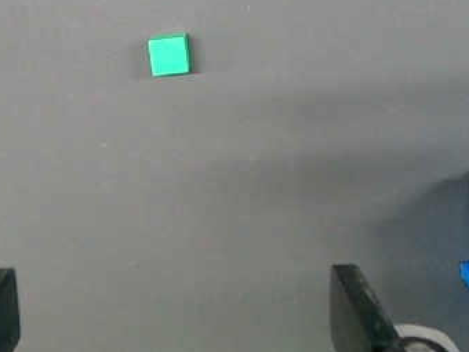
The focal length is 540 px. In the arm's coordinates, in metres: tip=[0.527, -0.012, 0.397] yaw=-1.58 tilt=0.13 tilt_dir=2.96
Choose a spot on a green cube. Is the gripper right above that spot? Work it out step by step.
Green cube: pixel (170, 53)
Going straight down, the gripper lands at: (208, 76)
Gap right in the picture: about -0.036 m
Gap up in the picture: about 0.029 m
Picture right, in the arm's axes = (cos(yaw), sin(yaw)) = (cos(-1.58), sin(-1.58)) = (-0.009, -1.000)
Picture up, in the arm's axes = (-sin(yaw), cos(yaw)) = (1.000, -0.009)
Move = gap right * picture right + gap up * picture up = -0.036 * (-0.009, -1.000) + 0.029 * (1.000, -0.009) = (0.029, 0.036) m
Target = tip + move = (0.527, -0.012) + (0.029, 0.036) = (0.556, 0.024) m
Distance to move = sqrt(0.029^2 + 0.036^2) = 0.046 m
Lined up (within 0.02 m)? 0.046 >= 0.02, so no
